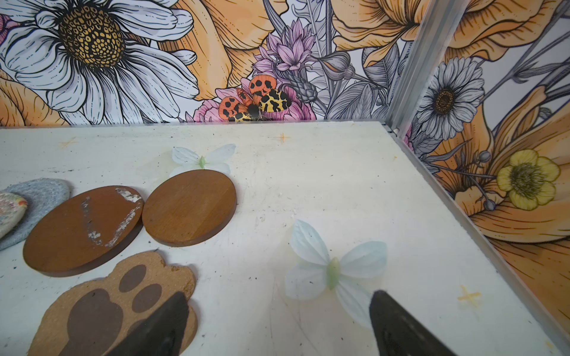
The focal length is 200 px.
pointing at the paw coaster at (x=92, y=311): required horizontal and vertical move
16.0 centimetres to the left; 7.7 centimetres down
30 centimetres forward along the gripper axis — would that still leave it short of the clean brown disc at (x=189, y=206)?
no
How far left or right should I steer the arm to line up with the scratched brown disc at (x=83, y=227)?
21.5 centimetres to the left
Where is the clean brown disc at (x=189, y=206) left-right relative to the gripper fingers, and how far?
10.6 centimetres to the left
Compute the distance along the gripper's forward axis from the finger tips to the paw coaster at (x=92, y=311).
4.9 centimetres
Is the scratched brown disc at (x=83, y=227) still farther away than 30 centimetres along the line the tool tip is pointing?
no
